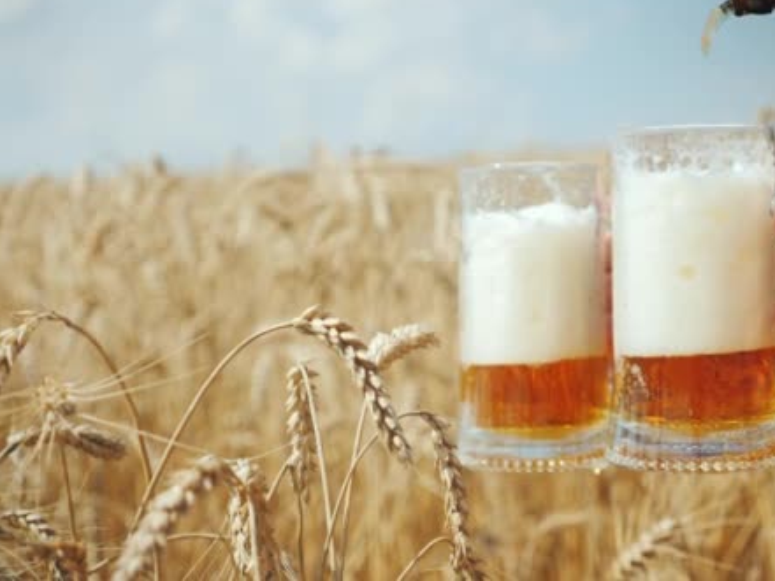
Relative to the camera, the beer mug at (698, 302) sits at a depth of 71.0 cm.
